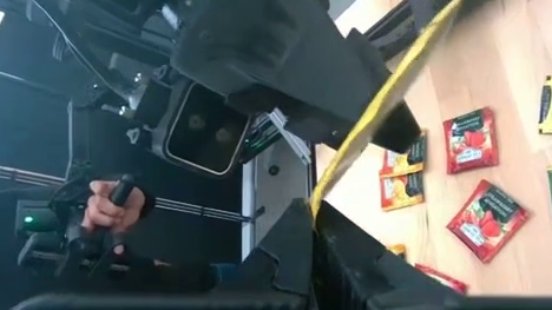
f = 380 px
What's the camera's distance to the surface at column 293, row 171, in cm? About 245.0 centimeters.
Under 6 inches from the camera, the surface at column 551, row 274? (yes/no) No.
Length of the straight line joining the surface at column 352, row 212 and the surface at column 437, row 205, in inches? About 6.4 inches.
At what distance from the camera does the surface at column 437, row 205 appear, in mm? About 507 millimeters.
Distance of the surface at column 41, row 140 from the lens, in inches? About 87.1 inches.
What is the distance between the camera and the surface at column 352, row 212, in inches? About 25.2 inches.
